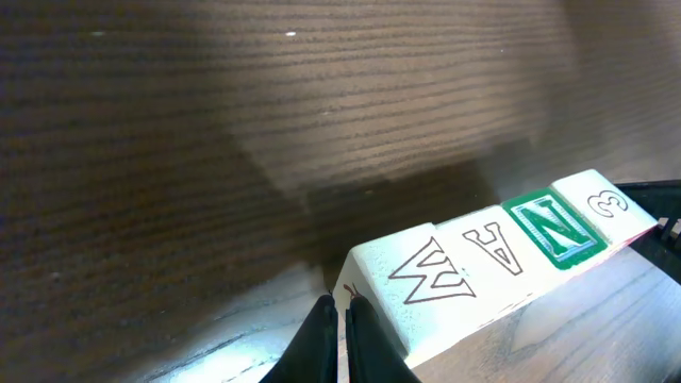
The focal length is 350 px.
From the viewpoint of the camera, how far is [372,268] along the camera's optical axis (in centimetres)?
8.7

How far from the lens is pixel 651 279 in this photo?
27.4 centimetres

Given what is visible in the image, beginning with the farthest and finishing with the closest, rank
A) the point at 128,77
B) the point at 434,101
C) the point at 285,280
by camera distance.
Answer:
1. the point at 434,101
2. the point at 285,280
3. the point at 128,77

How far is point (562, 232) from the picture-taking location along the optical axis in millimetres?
111

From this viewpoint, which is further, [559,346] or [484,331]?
[559,346]

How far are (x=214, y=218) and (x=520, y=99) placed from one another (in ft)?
0.511

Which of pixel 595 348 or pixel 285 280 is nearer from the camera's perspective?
pixel 285 280

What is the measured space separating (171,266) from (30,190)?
1.41 inches

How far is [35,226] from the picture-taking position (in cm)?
7.9

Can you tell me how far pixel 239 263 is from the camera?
0.104 meters

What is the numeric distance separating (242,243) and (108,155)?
0.042m

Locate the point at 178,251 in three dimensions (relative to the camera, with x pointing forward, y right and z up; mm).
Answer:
(95, -45, -16)

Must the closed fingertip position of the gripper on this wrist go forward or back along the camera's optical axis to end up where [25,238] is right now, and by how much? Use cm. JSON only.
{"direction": "back", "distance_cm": 1.7}

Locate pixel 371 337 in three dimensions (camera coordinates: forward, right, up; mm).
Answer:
(69, 6, -29)

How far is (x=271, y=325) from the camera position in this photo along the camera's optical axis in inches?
4.34

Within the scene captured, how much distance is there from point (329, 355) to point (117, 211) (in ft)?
0.209

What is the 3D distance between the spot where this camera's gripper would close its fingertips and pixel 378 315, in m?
0.015

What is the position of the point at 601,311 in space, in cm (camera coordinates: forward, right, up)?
(23.1, 17.5, -8.0)

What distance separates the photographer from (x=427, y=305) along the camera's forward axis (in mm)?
84

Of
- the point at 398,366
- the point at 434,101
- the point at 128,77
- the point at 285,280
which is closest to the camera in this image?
the point at 398,366

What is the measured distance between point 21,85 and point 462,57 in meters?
0.147

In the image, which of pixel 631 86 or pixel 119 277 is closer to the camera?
pixel 119 277

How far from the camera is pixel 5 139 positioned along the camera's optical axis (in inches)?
2.97

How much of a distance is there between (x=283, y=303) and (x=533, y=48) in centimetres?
17.3

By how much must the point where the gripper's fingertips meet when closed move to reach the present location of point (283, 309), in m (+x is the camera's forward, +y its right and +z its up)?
(0.017, -0.018, -0.004)

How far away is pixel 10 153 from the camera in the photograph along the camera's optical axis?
0.249 ft

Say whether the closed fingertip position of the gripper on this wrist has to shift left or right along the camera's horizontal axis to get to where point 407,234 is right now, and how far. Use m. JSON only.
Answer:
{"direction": "right", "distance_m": 0.019}
